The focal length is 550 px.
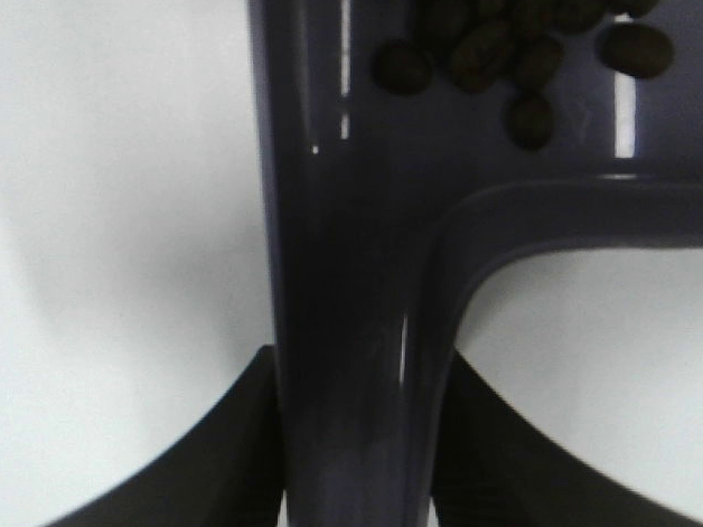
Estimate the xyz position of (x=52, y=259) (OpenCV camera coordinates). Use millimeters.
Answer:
(-71, -1, 132)

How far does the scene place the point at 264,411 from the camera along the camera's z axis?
9.1 cm

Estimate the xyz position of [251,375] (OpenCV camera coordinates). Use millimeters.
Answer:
(-18, 20, 103)

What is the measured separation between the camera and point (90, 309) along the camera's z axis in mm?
139

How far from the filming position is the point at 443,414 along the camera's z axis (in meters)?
0.104

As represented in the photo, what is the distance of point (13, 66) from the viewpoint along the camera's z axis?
0.109 m

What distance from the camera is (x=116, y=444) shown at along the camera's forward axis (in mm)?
163

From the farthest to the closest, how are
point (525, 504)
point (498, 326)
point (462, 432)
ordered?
point (498, 326) > point (462, 432) > point (525, 504)

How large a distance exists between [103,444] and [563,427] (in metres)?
0.129

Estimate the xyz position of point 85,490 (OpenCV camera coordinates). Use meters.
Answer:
(-0.081, 0.069, 0.173)

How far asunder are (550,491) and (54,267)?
0.117 metres

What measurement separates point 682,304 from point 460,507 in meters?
0.075

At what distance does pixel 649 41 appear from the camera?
10.8 centimetres

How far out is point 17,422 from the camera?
0.521 ft

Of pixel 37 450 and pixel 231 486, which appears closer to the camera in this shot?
pixel 231 486

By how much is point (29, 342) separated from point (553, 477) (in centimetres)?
13.0

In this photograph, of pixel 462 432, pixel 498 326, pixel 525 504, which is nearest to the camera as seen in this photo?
pixel 525 504

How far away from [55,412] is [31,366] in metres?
0.017

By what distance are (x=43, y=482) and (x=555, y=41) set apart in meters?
0.184

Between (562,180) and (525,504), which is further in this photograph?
(562,180)

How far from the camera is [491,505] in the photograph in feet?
0.257

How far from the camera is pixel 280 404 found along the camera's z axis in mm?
106
